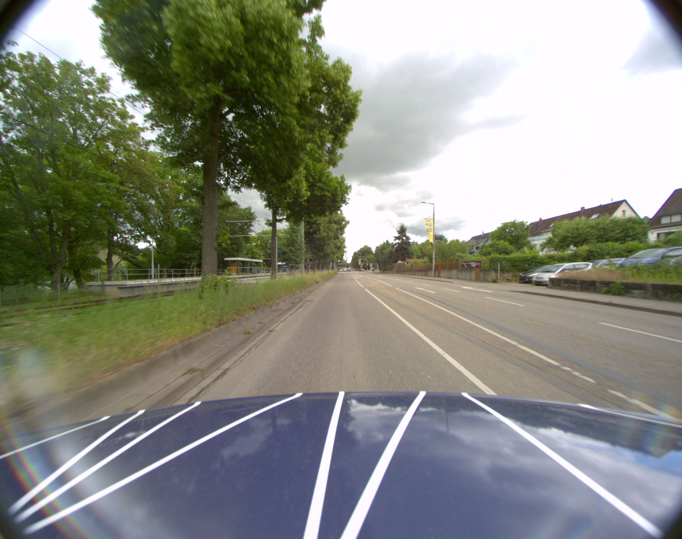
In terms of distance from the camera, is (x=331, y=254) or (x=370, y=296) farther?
(x=331, y=254)

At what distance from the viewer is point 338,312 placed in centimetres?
947

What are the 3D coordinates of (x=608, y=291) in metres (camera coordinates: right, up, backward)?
(12.69, -0.90, -11.39)

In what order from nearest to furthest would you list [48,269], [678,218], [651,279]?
[651,279] → [48,269] → [678,218]

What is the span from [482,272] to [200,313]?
2533cm

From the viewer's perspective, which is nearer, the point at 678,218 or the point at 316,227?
the point at 316,227

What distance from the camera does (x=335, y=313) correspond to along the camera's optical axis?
9132 mm

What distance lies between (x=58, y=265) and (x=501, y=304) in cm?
2664

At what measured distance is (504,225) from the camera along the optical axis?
54999 mm

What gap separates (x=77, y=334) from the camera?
414 centimetres

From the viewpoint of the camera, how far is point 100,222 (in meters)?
18.3

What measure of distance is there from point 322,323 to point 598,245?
2853 centimetres

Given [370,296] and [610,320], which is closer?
[610,320]

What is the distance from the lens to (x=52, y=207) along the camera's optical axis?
15.1m

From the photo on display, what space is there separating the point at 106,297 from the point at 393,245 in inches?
2300

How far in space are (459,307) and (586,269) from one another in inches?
432

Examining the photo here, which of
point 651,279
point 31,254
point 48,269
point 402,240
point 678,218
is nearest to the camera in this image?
point 651,279

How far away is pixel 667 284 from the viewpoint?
9.52 metres

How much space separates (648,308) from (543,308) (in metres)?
3.02

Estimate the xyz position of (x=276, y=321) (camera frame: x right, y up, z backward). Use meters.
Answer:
(-2.06, -1.52, -7.46)

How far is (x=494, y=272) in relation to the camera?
2214 centimetres

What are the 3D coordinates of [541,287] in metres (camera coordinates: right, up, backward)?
(13.81, -1.09, -16.64)

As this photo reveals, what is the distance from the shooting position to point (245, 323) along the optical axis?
20.3 feet
